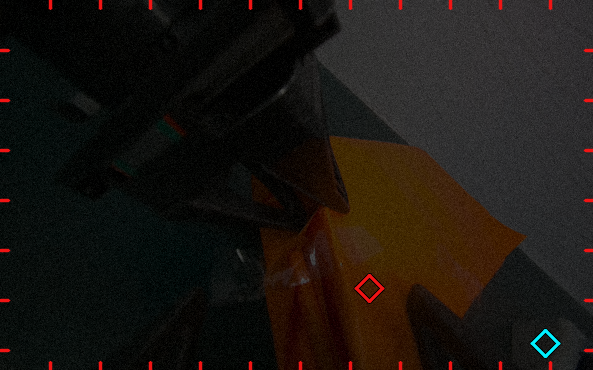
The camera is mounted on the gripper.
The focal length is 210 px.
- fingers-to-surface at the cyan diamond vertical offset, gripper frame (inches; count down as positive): +6.1
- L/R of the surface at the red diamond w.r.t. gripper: right
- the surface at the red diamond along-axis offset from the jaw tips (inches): 0.2
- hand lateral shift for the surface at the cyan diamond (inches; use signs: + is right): +10.1
